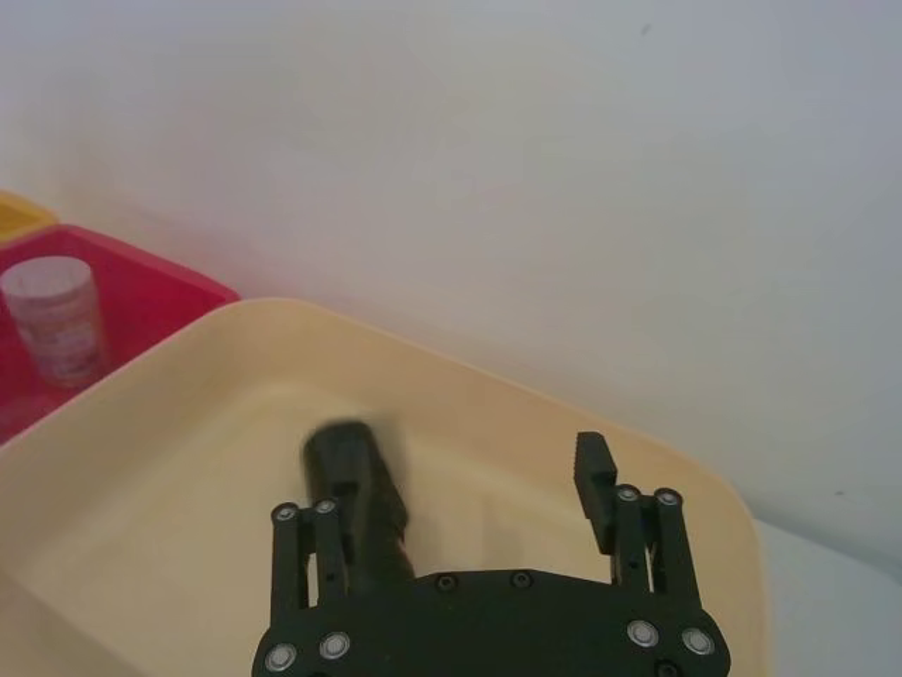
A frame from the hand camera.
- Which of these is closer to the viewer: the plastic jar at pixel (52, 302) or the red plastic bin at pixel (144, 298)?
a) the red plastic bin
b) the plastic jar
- b) the plastic jar
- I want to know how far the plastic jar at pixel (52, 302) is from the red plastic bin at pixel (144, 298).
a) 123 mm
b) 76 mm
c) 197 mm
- b) 76 mm
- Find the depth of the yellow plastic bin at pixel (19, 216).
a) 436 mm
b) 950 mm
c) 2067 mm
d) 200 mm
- a) 436 mm
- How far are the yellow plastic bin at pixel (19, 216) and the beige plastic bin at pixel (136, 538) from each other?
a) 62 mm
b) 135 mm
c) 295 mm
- c) 295 mm
